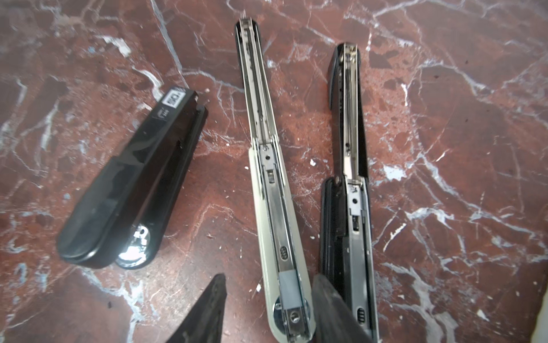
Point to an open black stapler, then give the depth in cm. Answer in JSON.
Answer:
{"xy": [346, 178], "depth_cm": 15.5}

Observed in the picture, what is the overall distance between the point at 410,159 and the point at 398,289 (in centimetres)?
11.2

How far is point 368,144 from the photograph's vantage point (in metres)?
0.196

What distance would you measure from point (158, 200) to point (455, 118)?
30.6cm

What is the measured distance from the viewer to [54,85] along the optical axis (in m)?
0.220

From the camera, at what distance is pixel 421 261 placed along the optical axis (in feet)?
0.535

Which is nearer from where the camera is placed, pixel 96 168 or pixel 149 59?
pixel 96 168

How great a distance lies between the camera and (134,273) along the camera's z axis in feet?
0.528

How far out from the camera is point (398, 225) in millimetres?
172

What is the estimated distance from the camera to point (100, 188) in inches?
4.80

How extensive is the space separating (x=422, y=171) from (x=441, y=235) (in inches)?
2.21

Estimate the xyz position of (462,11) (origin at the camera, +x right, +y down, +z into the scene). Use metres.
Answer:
(0.257, -0.197, 0.253)

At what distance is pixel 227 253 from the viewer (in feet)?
0.543

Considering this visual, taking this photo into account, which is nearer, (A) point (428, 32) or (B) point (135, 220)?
(B) point (135, 220)

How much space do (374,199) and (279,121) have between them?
0.384ft

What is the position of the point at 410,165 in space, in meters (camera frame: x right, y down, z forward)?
(0.141, -0.006, 0.189)

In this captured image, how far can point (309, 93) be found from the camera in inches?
8.50

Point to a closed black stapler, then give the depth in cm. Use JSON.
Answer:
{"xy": [130, 190], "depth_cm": 12.6}

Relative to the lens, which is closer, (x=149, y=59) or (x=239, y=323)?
(x=239, y=323)

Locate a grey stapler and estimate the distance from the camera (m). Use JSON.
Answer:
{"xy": [267, 178], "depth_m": 0.159}
